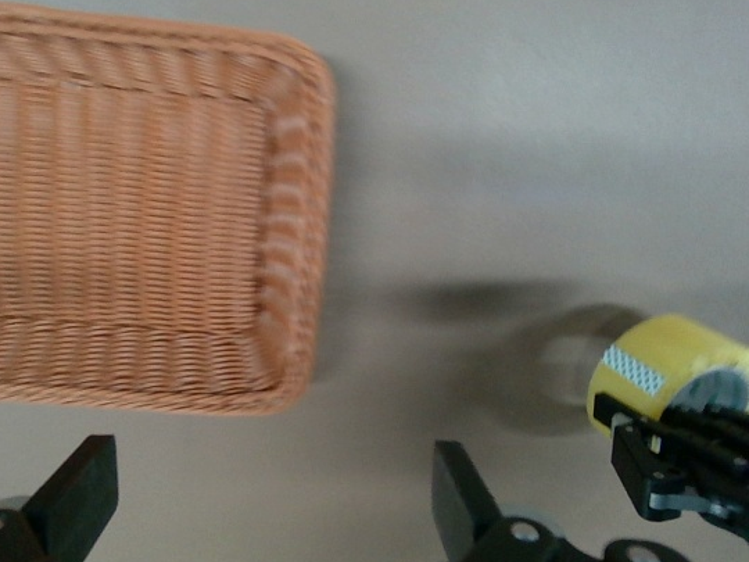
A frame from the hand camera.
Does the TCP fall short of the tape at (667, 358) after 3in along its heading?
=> yes
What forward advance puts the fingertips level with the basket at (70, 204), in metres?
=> 0.22m along the approach axis.
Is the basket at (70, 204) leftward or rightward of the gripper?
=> Pretty sure it's left.
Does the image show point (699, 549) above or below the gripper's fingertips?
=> In the image, point (699, 549) is below the gripper's fingertips.
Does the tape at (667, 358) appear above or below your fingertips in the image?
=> In the image, the tape at (667, 358) is above the fingertips.
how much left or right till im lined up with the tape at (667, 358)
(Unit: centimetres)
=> 25cm to the right to line up with the tape at (667, 358).
